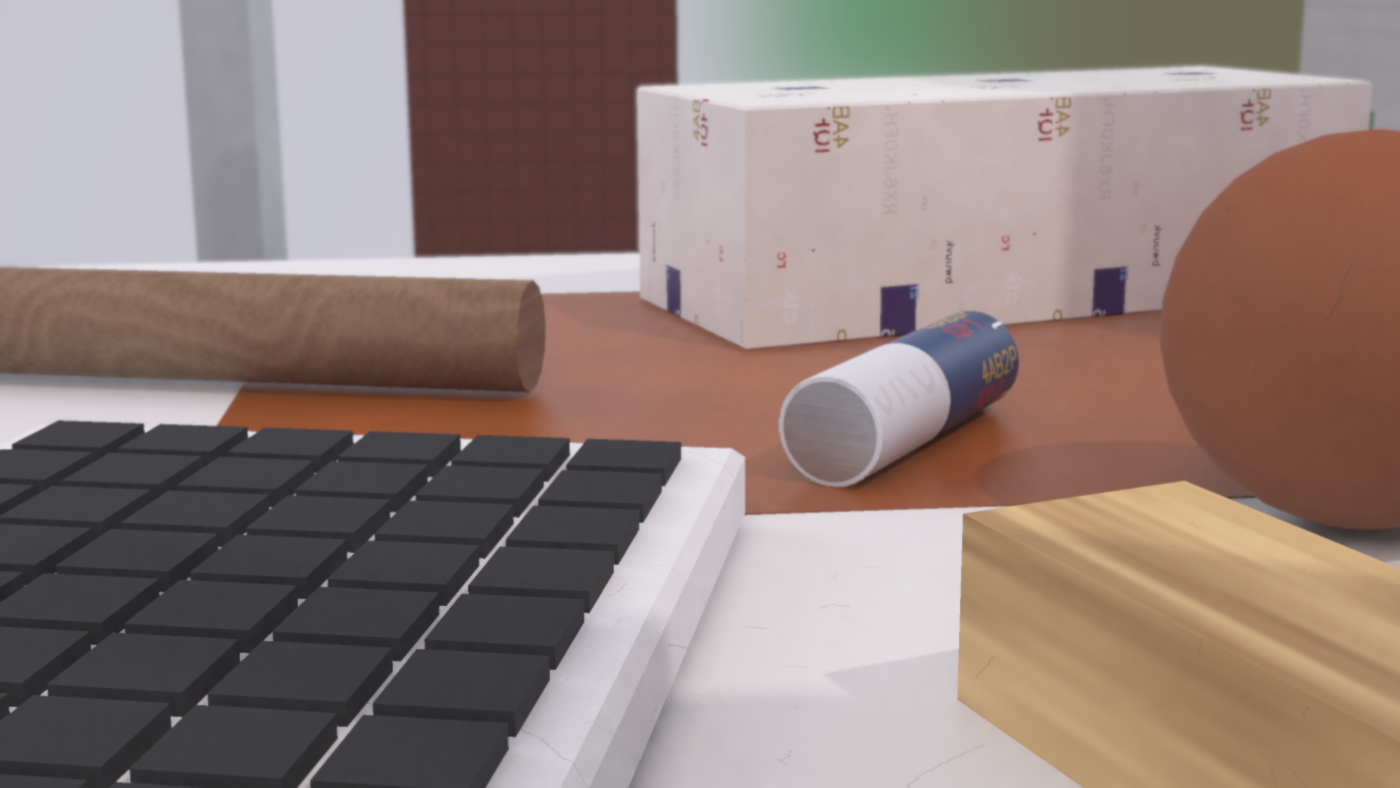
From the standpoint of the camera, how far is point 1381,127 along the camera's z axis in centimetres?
171.6

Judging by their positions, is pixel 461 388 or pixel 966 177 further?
pixel 966 177

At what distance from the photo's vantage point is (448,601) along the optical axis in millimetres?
236

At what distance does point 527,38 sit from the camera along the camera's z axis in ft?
6.240

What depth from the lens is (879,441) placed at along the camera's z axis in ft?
1.068

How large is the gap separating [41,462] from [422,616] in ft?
0.326

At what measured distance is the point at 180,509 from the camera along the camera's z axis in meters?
0.266

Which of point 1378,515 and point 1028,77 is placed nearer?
point 1378,515

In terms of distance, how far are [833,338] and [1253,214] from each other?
0.574ft

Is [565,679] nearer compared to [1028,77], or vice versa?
[565,679]

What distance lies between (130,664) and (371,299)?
0.195 meters

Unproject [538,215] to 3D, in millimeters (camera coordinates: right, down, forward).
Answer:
(-174, -192, 1947)

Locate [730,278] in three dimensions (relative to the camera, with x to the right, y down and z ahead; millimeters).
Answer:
(8, -29, 450)

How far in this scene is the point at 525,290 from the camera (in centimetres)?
39.5

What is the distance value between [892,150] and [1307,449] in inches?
7.32

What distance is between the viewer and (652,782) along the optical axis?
0.709ft

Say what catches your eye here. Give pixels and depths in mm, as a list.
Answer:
- battery [896,397]: 332 mm

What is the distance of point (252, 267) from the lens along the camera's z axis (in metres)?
0.571
